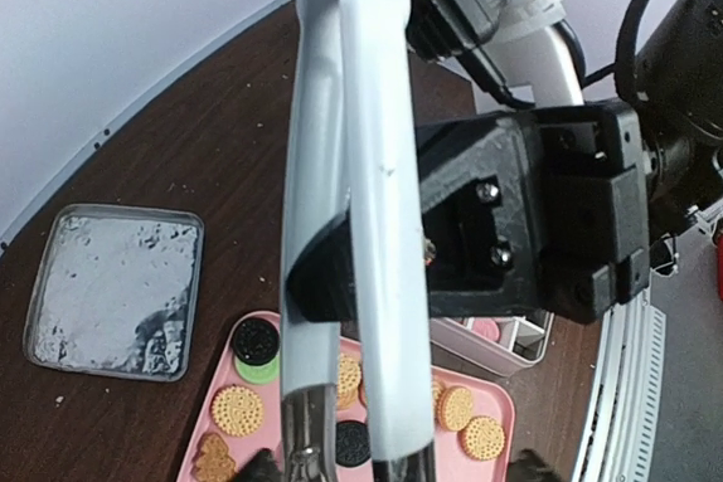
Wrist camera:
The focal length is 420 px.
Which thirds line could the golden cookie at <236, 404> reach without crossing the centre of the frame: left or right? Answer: left
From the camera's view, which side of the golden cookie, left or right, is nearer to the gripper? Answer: right
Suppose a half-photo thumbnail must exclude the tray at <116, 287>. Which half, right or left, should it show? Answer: right
